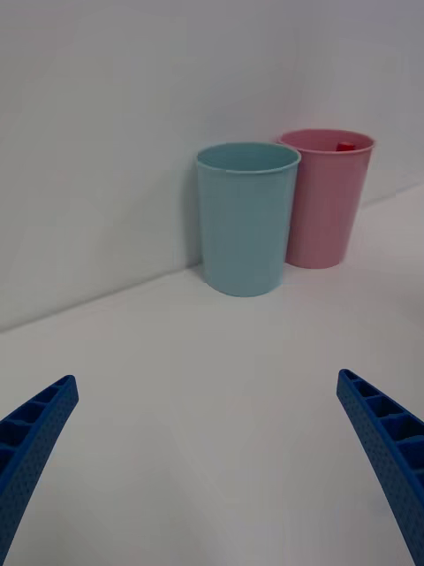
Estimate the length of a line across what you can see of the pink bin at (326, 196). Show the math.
Physical size ≈ 26.7 cm
Edge pixels: (325, 129), (325, 268)
Size in the image = 268 - 129 = 139 px
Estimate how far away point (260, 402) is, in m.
0.416
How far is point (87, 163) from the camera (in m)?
0.498
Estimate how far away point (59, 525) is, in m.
0.313
